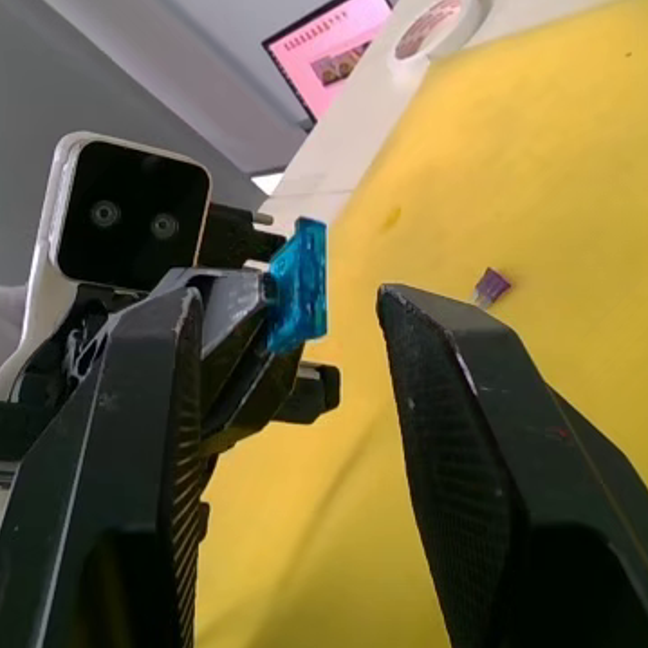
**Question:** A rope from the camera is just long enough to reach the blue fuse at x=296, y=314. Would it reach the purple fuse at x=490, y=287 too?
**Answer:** no

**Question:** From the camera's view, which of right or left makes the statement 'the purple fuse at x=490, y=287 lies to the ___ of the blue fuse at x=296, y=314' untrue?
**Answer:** left

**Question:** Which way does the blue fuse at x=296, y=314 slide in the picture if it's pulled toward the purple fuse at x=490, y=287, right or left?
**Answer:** right

